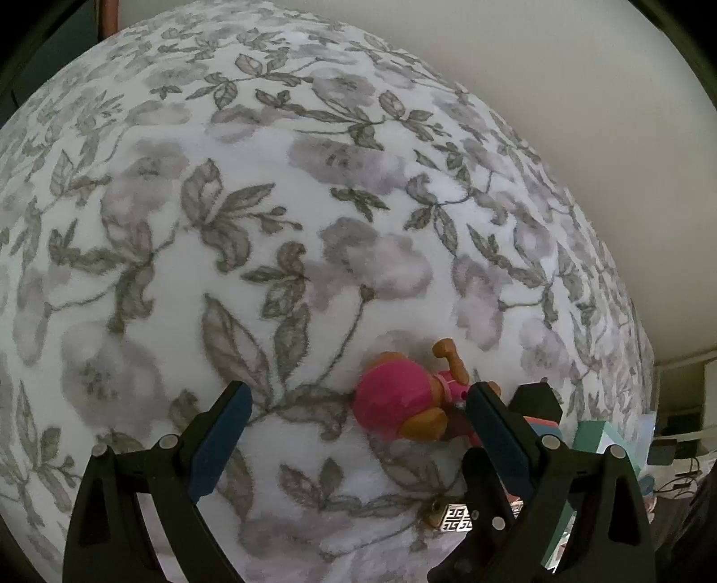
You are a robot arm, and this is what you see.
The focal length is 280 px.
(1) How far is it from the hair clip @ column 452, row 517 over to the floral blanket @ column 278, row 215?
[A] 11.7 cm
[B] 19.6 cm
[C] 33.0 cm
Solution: B
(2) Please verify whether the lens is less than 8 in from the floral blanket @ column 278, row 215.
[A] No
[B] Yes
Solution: B
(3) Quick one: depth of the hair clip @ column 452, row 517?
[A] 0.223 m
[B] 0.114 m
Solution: B
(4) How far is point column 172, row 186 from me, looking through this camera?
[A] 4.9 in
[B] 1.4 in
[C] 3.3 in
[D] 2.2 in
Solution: A
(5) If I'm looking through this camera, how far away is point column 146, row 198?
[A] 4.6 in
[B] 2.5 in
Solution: A
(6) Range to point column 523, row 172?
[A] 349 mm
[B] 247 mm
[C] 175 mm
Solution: B
